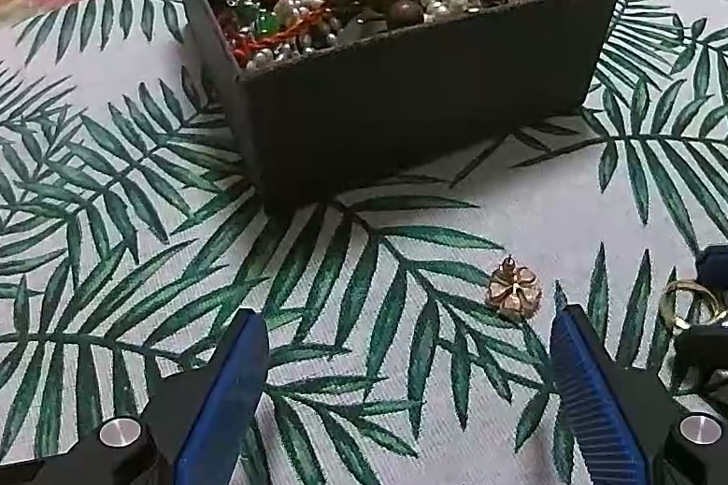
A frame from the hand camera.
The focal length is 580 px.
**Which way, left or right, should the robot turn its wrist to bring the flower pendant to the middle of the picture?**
Right

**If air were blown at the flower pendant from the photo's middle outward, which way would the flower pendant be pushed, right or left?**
Right

